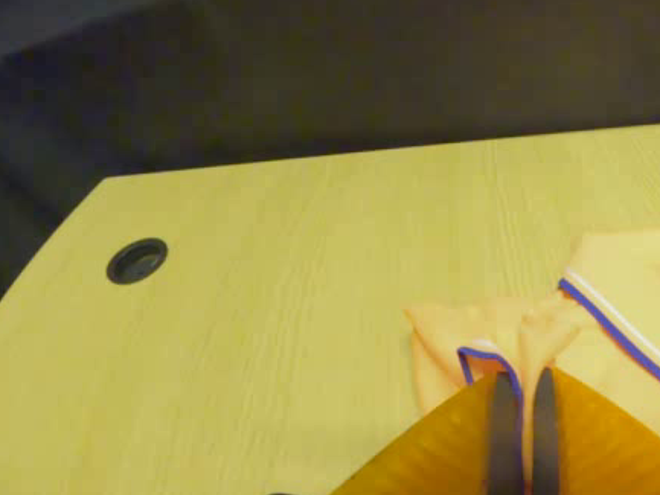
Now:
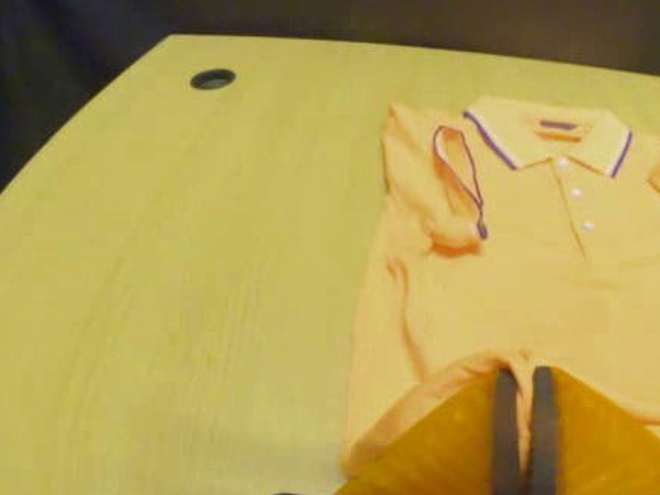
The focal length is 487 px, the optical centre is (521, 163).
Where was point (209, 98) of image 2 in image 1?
[132, 295]
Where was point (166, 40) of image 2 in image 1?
[94, 192]
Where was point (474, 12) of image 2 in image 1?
[533, 68]
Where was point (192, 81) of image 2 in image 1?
[111, 268]
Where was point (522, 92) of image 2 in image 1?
[644, 204]
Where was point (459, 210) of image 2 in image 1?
out of view
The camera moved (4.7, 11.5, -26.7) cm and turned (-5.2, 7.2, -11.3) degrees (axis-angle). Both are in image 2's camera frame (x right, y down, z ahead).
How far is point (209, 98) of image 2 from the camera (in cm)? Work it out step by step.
Match in image 1: (132, 295)
Lens distortion: too large to triangulate
Estimated depth ≈ 48.3 cm
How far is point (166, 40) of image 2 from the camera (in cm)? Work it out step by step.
Match in image 1: (94, 192)
Lens distortion: too large to triangulate
Estimated depth ≈ 59.3 cm
